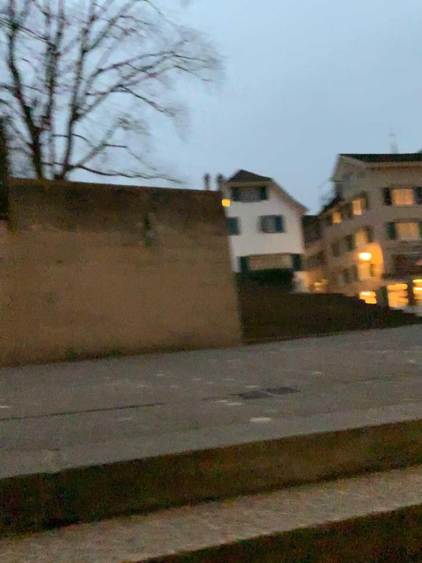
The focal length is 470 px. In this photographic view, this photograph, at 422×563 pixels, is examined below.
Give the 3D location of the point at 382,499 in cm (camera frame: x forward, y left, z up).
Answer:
(143, -53, -68)

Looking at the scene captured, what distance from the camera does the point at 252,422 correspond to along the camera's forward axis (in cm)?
187

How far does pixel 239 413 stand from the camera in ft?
7.25

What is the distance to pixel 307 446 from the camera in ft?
5.52

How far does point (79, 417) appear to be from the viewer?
8.96 ft

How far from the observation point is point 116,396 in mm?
3463

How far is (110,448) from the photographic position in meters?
1.58

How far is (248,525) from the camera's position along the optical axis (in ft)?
4.40

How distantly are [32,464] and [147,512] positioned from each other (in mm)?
394

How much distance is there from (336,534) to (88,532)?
72 centimetres

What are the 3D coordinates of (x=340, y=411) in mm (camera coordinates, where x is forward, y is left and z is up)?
(1953, -543, -565)

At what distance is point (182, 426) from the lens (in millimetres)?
1928

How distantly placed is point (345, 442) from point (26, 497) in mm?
1099

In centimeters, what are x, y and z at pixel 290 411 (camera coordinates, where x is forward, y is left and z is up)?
(209, -36, -60)

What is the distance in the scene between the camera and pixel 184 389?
3639mm
